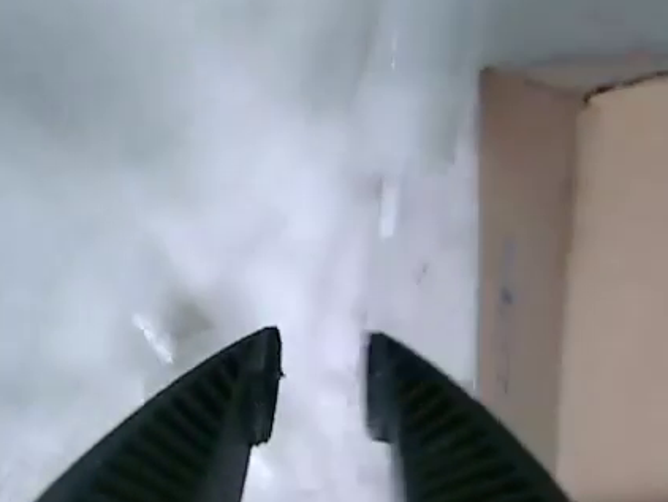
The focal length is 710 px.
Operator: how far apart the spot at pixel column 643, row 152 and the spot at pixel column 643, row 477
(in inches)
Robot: 3.9 in
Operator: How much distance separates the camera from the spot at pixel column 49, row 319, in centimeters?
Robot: 17.0 cm
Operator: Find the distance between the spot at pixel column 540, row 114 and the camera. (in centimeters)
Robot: 17.2 cm
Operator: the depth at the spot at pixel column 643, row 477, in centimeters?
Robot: 21.3 cm
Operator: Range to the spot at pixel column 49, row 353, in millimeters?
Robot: 172 mm
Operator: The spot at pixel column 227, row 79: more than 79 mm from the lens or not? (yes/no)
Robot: yes
